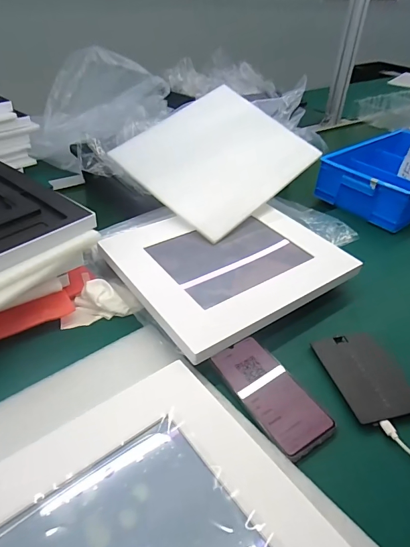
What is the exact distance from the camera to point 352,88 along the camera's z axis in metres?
1.732

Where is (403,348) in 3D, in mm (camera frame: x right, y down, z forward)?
(253, 96, 484)

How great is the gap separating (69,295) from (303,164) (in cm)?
44.6

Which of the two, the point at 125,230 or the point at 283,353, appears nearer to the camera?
the point at 283,353

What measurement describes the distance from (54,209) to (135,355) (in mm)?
222

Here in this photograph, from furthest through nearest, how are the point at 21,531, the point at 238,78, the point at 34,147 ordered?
the point at 238,78 > the point at 34,147 > the point at 21,531

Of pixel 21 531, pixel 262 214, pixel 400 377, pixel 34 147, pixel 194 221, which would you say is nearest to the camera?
pixel 21 531

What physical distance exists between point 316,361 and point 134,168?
411 mm

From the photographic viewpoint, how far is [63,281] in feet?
1.670

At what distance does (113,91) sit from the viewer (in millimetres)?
914

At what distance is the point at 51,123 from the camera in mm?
818

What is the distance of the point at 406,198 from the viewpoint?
664 mm

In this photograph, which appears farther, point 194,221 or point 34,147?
point 34,147

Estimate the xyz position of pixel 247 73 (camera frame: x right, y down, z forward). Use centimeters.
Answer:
(12.6, -59.3, 112.8)

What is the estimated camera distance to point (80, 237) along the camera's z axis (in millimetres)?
488

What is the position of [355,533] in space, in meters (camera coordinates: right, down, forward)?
(0.127, 0.221, 0.323)

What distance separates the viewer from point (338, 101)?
1174mm

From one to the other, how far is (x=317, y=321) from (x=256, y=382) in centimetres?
14.0

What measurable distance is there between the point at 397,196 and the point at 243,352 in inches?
16.77

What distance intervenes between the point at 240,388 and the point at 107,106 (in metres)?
0.733

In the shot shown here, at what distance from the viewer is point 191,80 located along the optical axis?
1.175 meters

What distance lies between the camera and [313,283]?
20.02 inches
